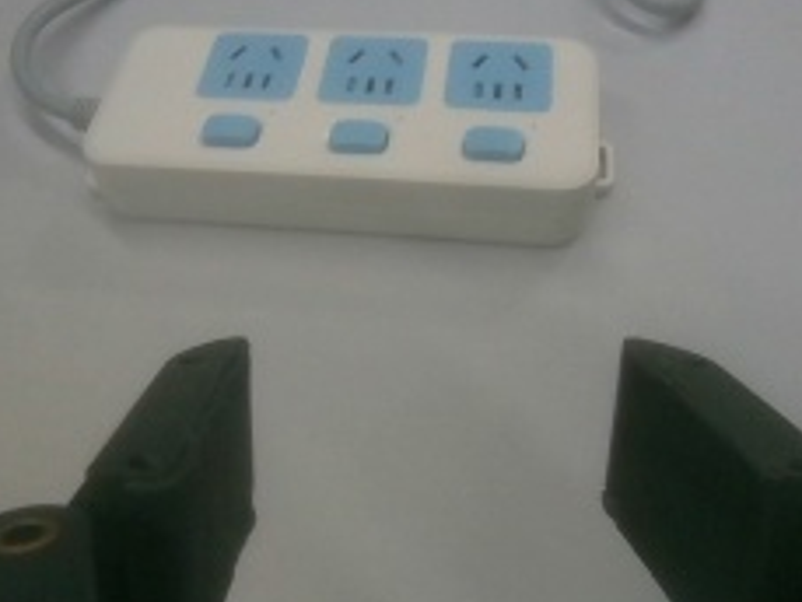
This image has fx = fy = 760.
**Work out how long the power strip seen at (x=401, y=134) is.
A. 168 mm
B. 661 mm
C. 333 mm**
A.

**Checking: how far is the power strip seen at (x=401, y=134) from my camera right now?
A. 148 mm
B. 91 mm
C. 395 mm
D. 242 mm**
D.

